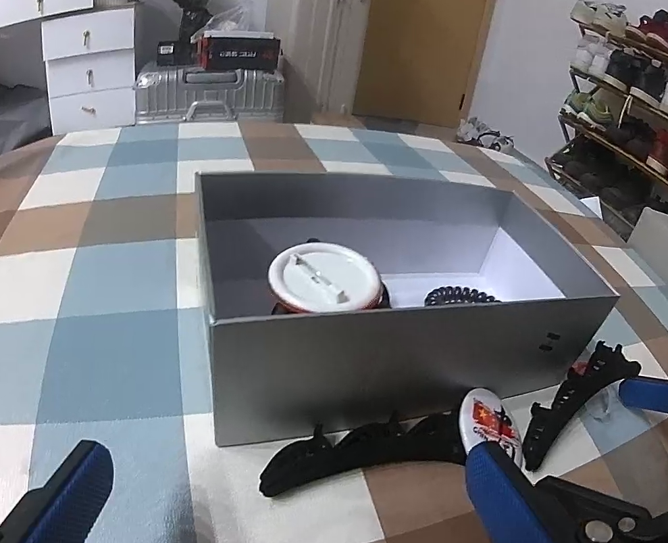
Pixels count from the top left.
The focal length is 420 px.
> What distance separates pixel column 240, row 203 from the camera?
18.6 cm
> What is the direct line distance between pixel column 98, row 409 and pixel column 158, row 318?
5.6 cm
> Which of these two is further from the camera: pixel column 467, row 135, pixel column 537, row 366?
Pixel column 467, row 135
